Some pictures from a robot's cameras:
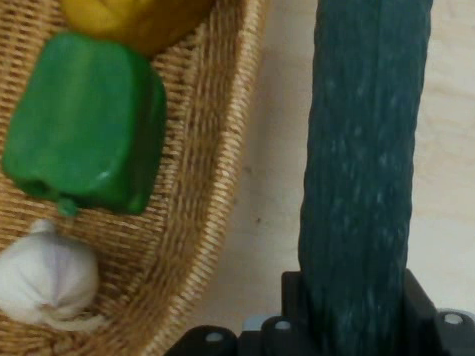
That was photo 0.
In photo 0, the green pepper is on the left.
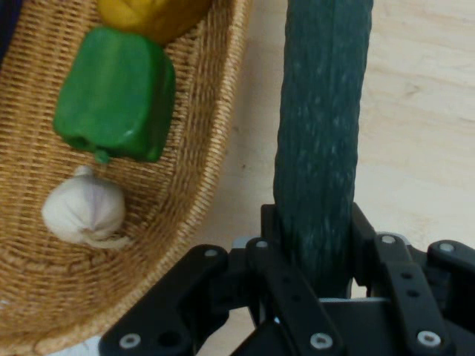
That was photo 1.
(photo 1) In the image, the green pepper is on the left.
